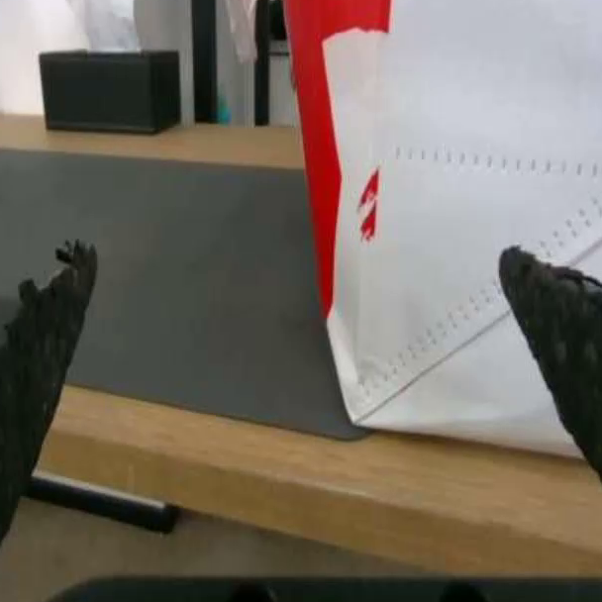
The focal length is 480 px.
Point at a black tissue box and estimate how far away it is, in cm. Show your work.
Location: (95, 90)
Opposite edges: (43, 92), (179, 92)
Span in pixels = 179 − 43 = 136 px
Actual span ≈ 22.9 cm
Depth = focal length × actual span ÷ span in pixels = 480 × 22.9 ÷ 136 = 80.8 cm
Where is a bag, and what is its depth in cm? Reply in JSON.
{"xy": [514, 67], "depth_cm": 19.1}
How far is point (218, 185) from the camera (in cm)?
57.2
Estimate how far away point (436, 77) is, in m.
0.201
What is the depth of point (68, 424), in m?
0.268
